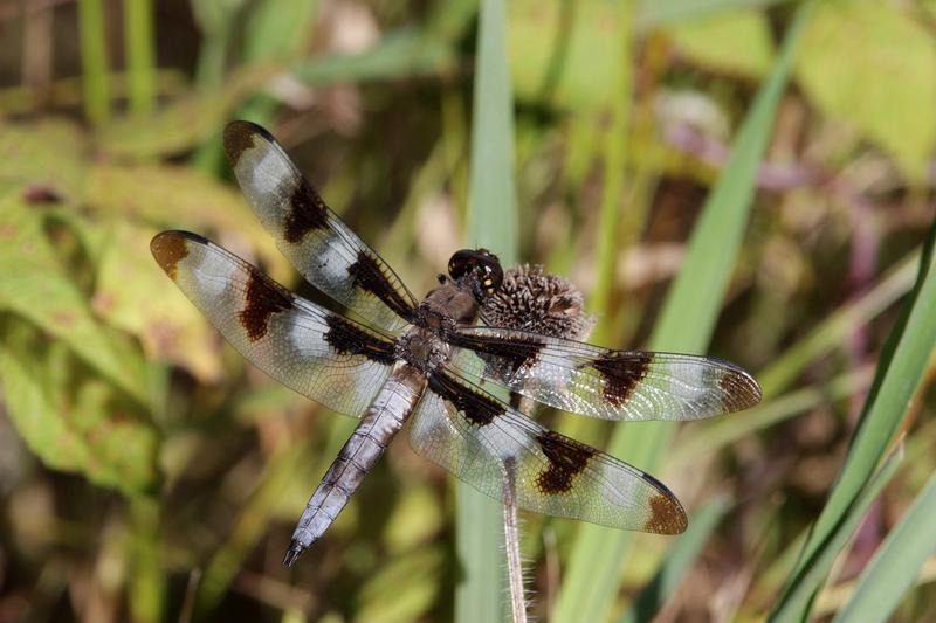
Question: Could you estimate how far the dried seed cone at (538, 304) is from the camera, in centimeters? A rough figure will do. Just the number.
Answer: 20

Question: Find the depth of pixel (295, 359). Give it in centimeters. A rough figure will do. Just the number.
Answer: 22

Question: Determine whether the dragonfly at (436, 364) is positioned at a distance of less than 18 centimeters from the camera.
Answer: no

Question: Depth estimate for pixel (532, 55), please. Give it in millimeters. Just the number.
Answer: 279

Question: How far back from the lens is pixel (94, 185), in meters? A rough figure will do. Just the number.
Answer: 0.24

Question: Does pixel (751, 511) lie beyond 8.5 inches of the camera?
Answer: yes

